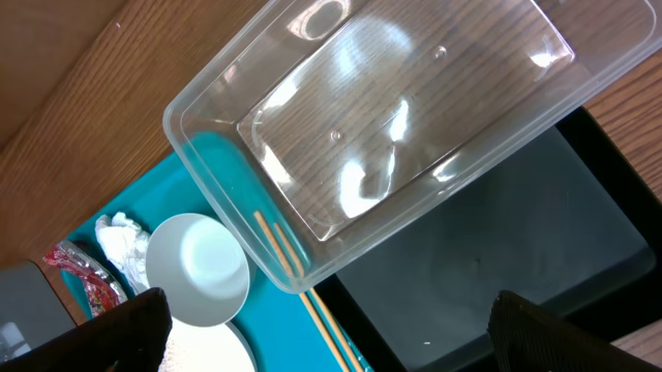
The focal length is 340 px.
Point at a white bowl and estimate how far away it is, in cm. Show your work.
Location: (197, 262)
Endpoints: (163, 222), (232, 316)
Size in pixels = √((232 − 163)² + (316 − 222)²) = 117 px
True size ≈ 12.4 cm
Depth = focal length × true size / size in pixels = 340 × 12.4 / 117 = 36.0 cm
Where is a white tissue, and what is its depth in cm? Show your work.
Location: (122, 238)
Endpoints: (112, 262), (147, 233)
Size in pixels = √((147 − 112)² + (262 − 233)²) = 45 px
True size ≈ 5.5 cm
Depth = focal length × true size / size in pixels = 340 × 5.5 / 45 = 41.6 cm
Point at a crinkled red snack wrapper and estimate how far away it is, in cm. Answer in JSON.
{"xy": [67, 257], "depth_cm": 39.2}
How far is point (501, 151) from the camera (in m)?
0.225
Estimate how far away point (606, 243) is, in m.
0.292
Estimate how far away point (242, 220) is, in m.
0.295
